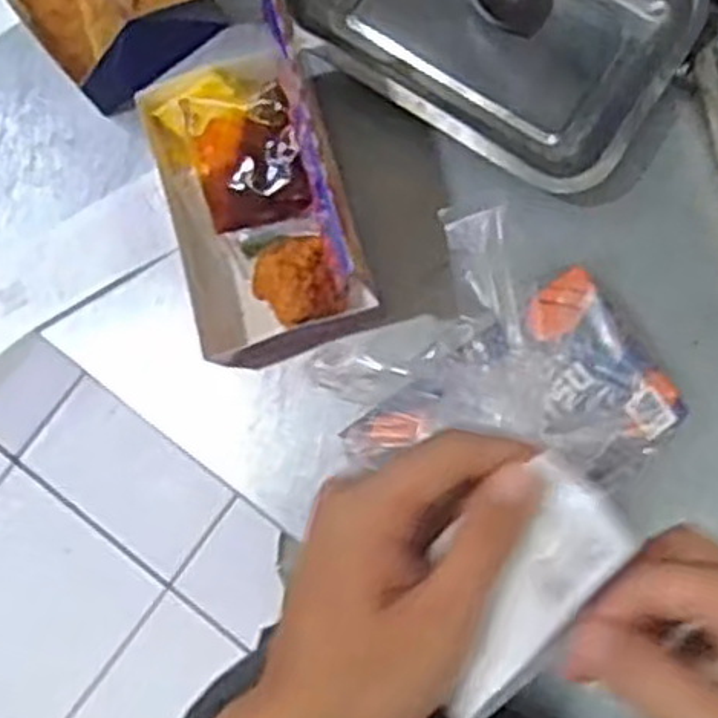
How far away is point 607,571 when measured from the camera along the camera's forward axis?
1.268 ft

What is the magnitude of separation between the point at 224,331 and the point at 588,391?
0.241 meters

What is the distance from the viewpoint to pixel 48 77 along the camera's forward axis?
692mm

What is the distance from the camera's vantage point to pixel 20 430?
63.53 inches

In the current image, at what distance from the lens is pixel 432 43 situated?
665mm

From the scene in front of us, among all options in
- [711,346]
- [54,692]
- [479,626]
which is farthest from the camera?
[54,692]

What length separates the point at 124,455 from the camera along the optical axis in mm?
1612

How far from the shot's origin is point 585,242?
2.129ft

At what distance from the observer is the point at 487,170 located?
65.6cm

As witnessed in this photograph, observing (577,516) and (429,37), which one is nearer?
(577,516)

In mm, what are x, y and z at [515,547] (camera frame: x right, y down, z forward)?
(60, 71, 380)

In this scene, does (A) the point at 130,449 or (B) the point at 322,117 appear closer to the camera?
(B) the point at 322,117

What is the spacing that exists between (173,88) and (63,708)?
47.74 inches

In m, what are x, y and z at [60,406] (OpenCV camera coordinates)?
(-0.459, 0.069, 1.608)

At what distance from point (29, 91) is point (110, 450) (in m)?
0.984

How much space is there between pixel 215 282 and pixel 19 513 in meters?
1.068

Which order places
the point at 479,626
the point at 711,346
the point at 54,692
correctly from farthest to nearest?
the point at 54,692 → the point at 711,346 → the point at 479,626

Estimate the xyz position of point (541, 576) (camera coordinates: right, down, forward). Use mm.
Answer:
(70, 83, 384)

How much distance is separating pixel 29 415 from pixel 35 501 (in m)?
0.133

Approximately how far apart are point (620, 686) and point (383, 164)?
392mm

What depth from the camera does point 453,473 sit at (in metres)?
0.374

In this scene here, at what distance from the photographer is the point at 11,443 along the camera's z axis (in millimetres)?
1591

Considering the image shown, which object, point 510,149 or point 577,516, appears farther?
point 510,149
